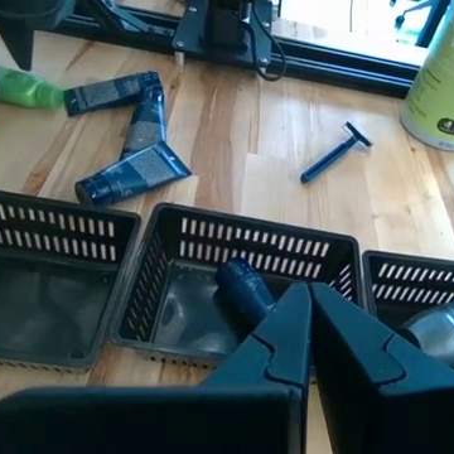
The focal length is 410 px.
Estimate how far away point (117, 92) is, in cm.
43.0
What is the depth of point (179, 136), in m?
0.43
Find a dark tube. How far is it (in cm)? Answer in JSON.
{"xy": [109, 93], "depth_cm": 42.9}
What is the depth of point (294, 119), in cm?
49.1
